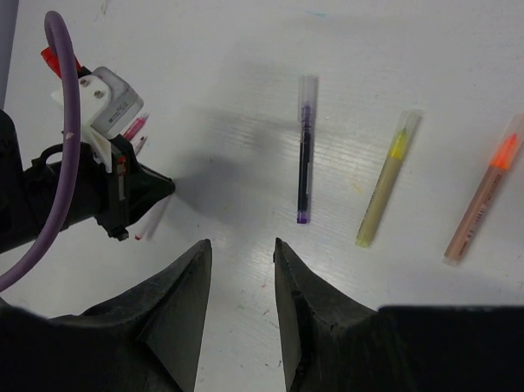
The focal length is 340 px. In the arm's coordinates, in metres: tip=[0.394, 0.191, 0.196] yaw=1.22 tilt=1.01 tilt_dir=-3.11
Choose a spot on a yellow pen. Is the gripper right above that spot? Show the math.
Yellow pen: at (385, 182)
Spot straight below the gripper: (353, 230)
Error right in the image ≈ 0.029 m
Error up in the image ≈ 0.043 m
Image right, in the arm's axes = (cos(yaw), sin(yaw)) = (cos(1.22), sin(1.22)) = (0.344, 0.939)
Image up, in the arm's axes = (-sin(yaw), cos(yaw)) = (-0.939, 0.344)
Move = error right * image right + error up * image up = 0.029 * (0.344, 0.939) + 0.043 * (-0.939, 0.344) = (-0.030, 0.042) m
Goal = tip + move = (0.394, 0.191) + (-0.030, 0.042) = (0.364, 0.233) m
Length of the move = sqrt((-0.030)^2 + 0.042^2) = 0.052 m
Lined up (within 0.02 m)? 0.052 >= 0.02, so no
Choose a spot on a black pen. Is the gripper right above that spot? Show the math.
Black pen: at (303, 156)
Spot straight below the gripper: (353, 230)
Error right in the image ≈ -0.045 m
Error up in the image ≈ 0.070 m
Image right, in the arm's axes = (cos(yaw), sin(yaw)) = (cos(1.22), sin(1.22)) = (0.344, 0.939)
Image up, in the arm's axes = (-sin(yaw), cos(yaw)) = (-0.939, 0.344)
Move = error right * image right + error up * image up = -0.045 * (0.344, 0.939) + 0.070 * (-0.939, 0.344) = (-0.081, -0.018) m
Goal = tip + move = (0.394, 0.191) + (-0.081, -0.018) = (0.313, 0.173) m
Length of the move = sqrt((-0.081)^2 + (-0.018)^2) = 0.083 m
Lined up (within 0.02 m)? 0.083 >= 0.02, so no
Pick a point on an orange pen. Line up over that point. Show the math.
Orange pen: at (481, 211)
Spot straight below the gripper: (353, 230)
Error right in the image ≈ 0.097 m
Error up in the image ≈ 0.017 m
Image right, in the arm's axes = (cos(yaw), sin(yaw)) = (cos(1.22), sin(1.22)) = (0.344, 0.939)
Image up, in the arm's axes = (-sin(yaw), cos(yaw)) = (-0.939, 0.344)
Move = error right * image right + error up * image up = 0.097 * (0.344, 0.939) + 0.017 * (-0.939, 0.344) = (0.017, 0.097) m
Goal = tip + move = (0.394, 0.191) + (0.017, 0.097) = (0.411, 0.288) m
Length of the move = sqrt(0.017^2 + 0.097^2) = 0.098 m
Lined up before the move (within 0.02 m)? 0.098 >= 0.02, so no
